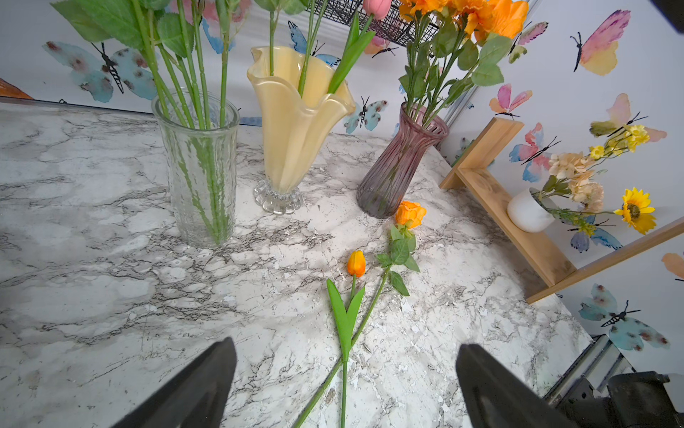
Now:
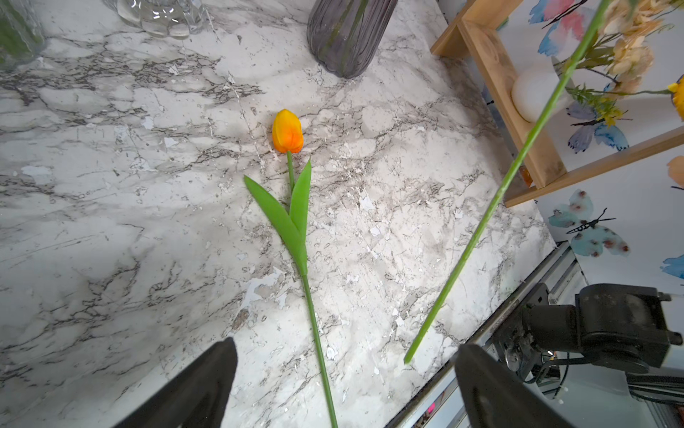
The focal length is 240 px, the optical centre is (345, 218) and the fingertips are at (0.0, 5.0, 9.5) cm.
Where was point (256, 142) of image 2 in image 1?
[331, 269]
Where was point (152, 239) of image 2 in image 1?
[280, 337]
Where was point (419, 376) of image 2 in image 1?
out of view
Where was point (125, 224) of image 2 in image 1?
[267, 328]
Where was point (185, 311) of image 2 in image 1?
[298, 387]
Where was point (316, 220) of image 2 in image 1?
[372, 321]
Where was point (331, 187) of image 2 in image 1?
[380, 296]
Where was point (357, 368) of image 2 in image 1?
out of view
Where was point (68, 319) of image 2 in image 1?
[242, 388]
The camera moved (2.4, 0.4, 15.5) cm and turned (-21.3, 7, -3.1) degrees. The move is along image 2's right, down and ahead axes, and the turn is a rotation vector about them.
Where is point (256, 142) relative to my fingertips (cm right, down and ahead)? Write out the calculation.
In image 1: (331, 269)
Lens distortion: small
Without the rotation = (331, 269) rotated by (21.3, -7, 3.1) degrees = (301, 177)
Disparity in x = 301 - 256 = 45 px
Pixels from centre = 301 - 345 = -44 px
Depth = (focal length × move right - pixels from centre × move ahead) / disparity = (240 × 2.4 - (-44) × 15.5) / 45 = (576 - (-682)) / 45 = 1258 / 45 = 28.0 cm
Right of the camera ≈ -10.4 cm
Down from the camera ≈ -8.3 cm
From the fingertips = (right, down, depth) - fingertips = (-10.4, -8.3, 28.0) - (0.0, 5.0, 9.5) = (-10.4, -13.3, 18.5) cm
Would the fingertips close on that exact spot? no
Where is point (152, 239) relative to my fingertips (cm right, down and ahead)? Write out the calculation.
In image 1: (280, 337)
Lens distortion: small
Without the rotation = (280, 337) rotated by (21.3, -7, 3.1) degrees = (252, 238)
Disparity in x = 252 - 152 = 100 px
Pixels from centre = 252 - 345 = -93 px
Depth = (focal length × move right - pixels from centre × move ahead) / disparity = (240 × 2.4 - (-93) × 15.5) / 100 = (576 - (-1441.5)) / 100 = 2017.5 / 100 = 20.2 cm
Right of the camera = (x - centre x) × depth / focal length = (152 - 345) × 20.2 / 240 = -16.2 cm
Down from the camera = (y - centre y) × depth / focal length = (239 - 218) × 20.2 / 240 = 1.8 cm
From the fingertips = (right, down, depth) - fingertips = (-16.2, 1.8, 20.2) - (0.0, 5.0, 9.5) = (-16.2, -3.2, 10.7) cm
Would the fingertips close on that exact spot? no
